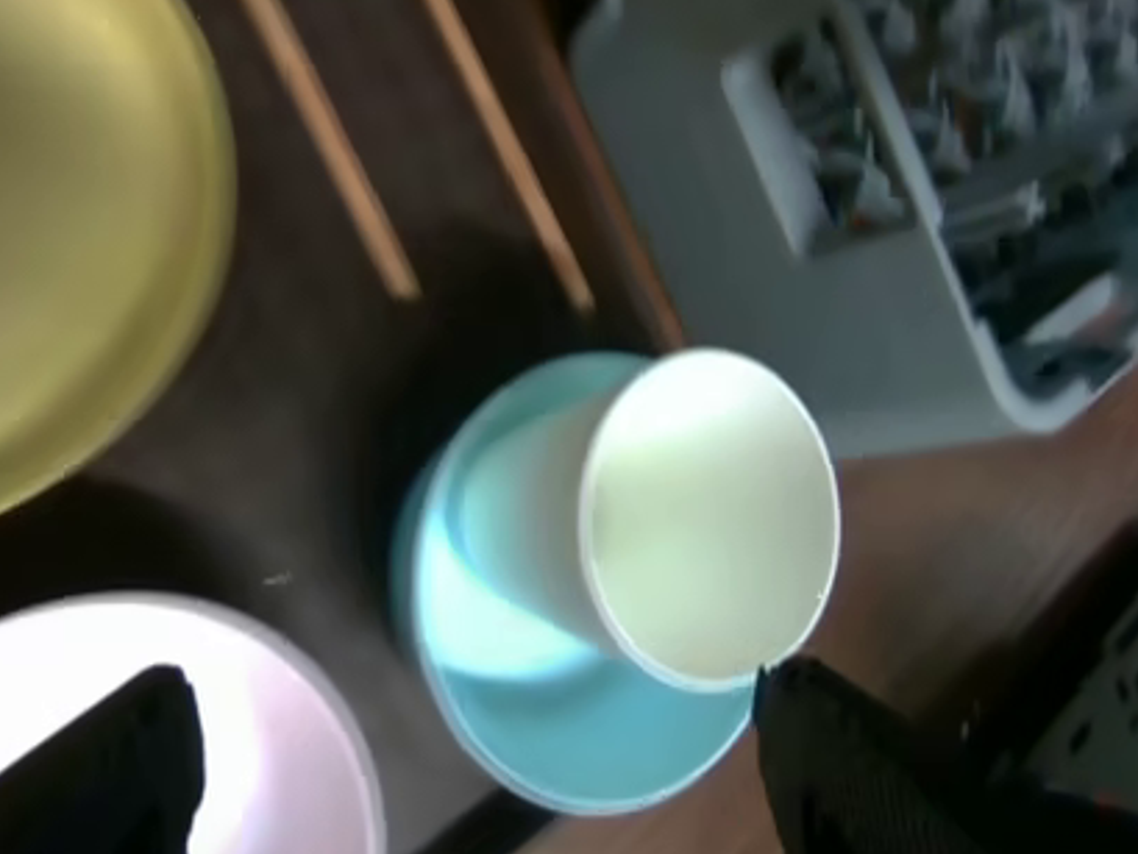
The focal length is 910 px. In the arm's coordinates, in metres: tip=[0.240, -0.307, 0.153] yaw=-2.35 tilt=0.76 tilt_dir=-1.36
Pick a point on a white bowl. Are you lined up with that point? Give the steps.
White bowl: at (287, 827)
Spot straight below the gripper: (219, 615)
Offset right in the image ≈ 0.022 m
Offset up in the image ≈ -0.050 m
Image right, in the arm's axes = (cos(yaw), sin(yaw)) = (cos(-2.35), sin(-2.35)) = (-0.703, -0.711)
Image up, in the arm's axes = (-sin(yaw), cos(yaw)) = (0.711, -0.703)
Move = offset right × image right + offset up × image up = 0.022 × (-0.703, -0.711) + (-0.050) × (0.711, -0.703) = (-0.051, 0.020) m
New position = tip + move = (0.240, -0.307) + (-0.051, 0.020) = (0.189, -0.287) m
Length of the move = √((-0.051)² + 0.020²) = 0.055 m
Lined up (within 0.02 m)? 0.055 ≥ 0.02, so no
